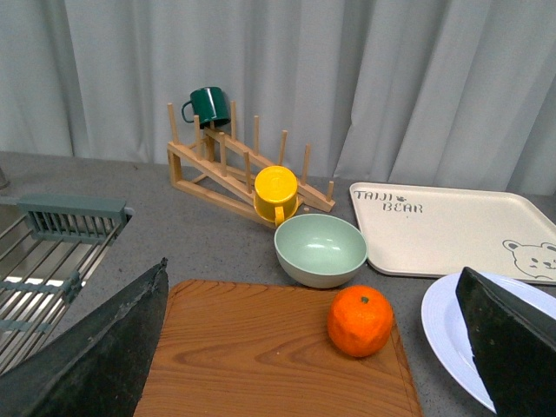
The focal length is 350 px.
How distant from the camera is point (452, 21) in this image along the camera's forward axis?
1.963 feet

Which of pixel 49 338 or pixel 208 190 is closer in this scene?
pixel 49 338

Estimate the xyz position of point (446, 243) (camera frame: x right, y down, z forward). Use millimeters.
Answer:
(300, 53, 614)

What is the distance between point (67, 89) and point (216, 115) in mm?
348

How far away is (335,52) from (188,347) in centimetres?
56.3

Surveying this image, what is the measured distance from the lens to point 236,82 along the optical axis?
70.0 cm

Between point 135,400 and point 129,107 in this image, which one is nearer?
point 135,400

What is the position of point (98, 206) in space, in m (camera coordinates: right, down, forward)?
(-0.335, -0.014, 0.646)

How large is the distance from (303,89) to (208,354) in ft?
1.71

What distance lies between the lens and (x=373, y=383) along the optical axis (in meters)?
0.38

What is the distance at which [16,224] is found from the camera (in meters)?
0.66

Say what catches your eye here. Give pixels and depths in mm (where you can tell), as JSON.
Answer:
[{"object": "wooden dish rack", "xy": [234, 166]}, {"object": "yellow mug", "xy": [276, 193], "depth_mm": 533}]

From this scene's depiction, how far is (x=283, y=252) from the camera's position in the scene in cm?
52.3

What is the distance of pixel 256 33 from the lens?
66.1cm

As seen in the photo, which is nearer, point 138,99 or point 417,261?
point 417,261

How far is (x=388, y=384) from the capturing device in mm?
378

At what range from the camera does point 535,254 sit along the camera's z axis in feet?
1.99

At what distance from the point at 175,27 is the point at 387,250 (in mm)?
570
